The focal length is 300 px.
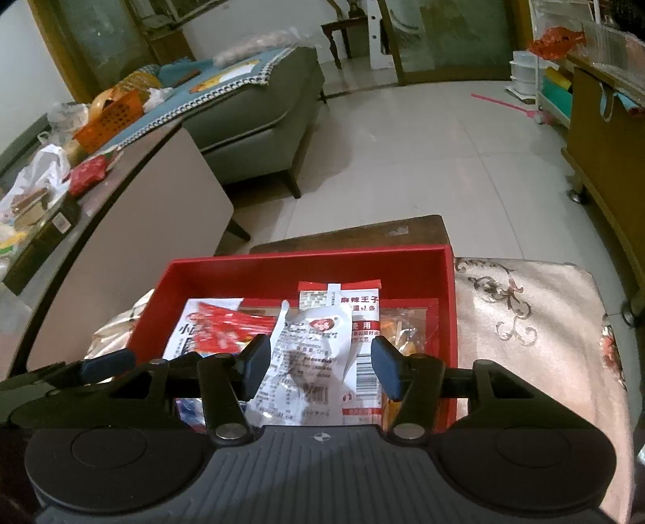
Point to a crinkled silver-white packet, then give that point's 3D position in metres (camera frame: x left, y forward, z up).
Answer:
[311,355], at (0.007, 0.183, -0.051)

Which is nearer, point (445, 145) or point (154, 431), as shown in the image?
point (154, 431)

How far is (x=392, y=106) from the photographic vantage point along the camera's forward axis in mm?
1171

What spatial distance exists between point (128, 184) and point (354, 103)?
1.210 metres

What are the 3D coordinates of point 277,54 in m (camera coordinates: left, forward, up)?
(0.131, 0.711, 0.646)

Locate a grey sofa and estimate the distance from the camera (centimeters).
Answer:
(258, 101), 61.5 centimeters

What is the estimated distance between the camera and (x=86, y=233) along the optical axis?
34.6 centimetres

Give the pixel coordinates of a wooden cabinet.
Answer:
(605,161)

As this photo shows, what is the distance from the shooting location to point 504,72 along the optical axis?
1110 millimetres

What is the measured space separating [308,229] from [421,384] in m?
0.731

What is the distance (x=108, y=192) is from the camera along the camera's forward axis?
0.397 meters

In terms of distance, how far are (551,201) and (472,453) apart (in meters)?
0.815

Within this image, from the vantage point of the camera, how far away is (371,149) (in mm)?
960

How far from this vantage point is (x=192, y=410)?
0.196m

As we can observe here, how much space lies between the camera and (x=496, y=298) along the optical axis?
0.237m

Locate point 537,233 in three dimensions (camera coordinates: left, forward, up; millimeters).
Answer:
(-497, 558, 90)

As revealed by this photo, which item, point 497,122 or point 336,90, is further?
point 336,90

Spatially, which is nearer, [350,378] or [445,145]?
[350,378]

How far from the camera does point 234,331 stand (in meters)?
0.242

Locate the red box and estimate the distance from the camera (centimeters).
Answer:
(306,258), 24.4 centimeters

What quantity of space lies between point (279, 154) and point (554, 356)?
744 millimetres
